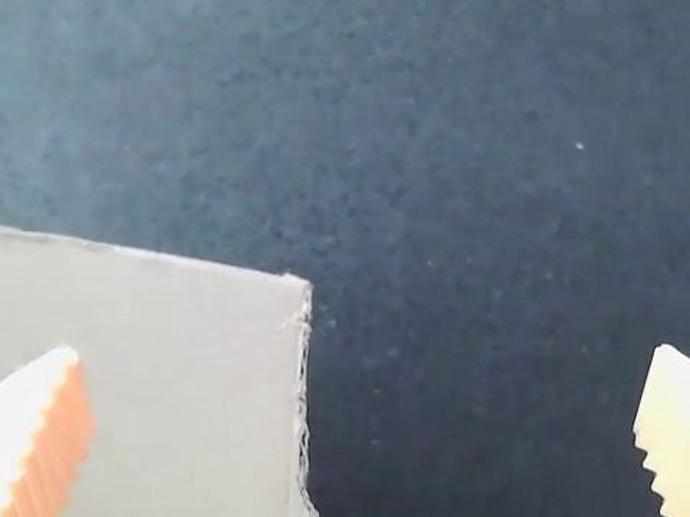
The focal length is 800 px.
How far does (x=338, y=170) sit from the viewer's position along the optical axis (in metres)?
0.322

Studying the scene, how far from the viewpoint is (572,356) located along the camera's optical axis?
0.286 metres

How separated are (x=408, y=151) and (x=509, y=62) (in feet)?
0.192

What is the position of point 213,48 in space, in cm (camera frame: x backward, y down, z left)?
(-34.9, -9.6, 6.0)

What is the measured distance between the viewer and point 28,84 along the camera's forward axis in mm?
366

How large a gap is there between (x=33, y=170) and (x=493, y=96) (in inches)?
8.44

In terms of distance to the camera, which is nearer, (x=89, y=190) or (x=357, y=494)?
(x=357, y=494)

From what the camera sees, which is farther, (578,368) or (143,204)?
(143,204)

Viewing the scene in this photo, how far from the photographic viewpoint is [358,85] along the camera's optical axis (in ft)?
1.082

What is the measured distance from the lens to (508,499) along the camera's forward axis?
0.277m

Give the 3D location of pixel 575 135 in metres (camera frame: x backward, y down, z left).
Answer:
(-0.307, -0.050, -0.093)

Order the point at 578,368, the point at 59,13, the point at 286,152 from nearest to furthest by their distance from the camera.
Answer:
the point at 578,368 < the point at 286,152 < the point at 59,13

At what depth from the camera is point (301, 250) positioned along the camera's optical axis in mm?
316

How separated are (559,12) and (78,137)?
22.7 cm

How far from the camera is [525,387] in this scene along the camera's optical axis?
0.939ft

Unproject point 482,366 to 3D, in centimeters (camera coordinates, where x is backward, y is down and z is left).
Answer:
(-29.1, 4.1, -5.1)

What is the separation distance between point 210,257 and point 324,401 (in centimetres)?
7.6

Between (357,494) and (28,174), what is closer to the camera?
(357,494)

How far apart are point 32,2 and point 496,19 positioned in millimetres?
246

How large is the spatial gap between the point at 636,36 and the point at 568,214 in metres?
0.090

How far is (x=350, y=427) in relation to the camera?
29.5 centimetres

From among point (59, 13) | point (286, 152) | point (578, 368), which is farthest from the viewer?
point (59, 13)

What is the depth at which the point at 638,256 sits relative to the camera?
29.0 centimetres
